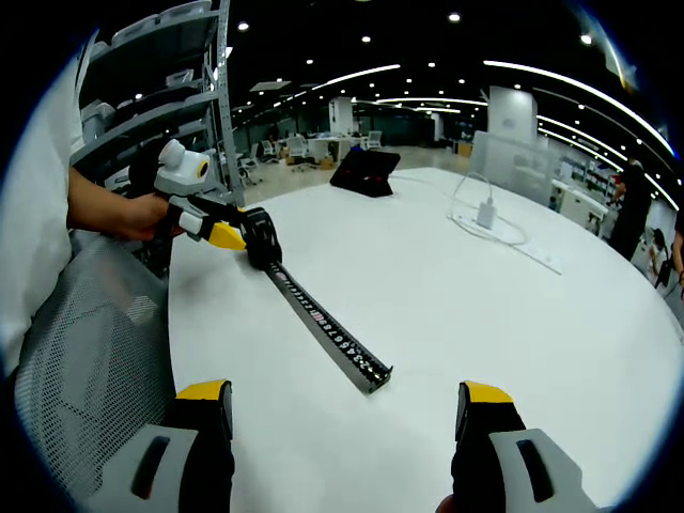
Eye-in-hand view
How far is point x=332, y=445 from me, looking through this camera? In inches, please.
About 5.5 inches.
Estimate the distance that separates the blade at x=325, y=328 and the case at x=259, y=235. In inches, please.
About 6.9 inches.
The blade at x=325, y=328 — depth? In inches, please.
About 9.0 inches.
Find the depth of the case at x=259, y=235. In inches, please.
About 12.3 inches.
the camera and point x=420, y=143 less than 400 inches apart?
Yes.
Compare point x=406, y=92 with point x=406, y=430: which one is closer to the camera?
Point x=406, y=430.
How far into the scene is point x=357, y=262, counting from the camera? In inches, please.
About 13.3 inches.
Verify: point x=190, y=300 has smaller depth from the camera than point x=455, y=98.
Yes.
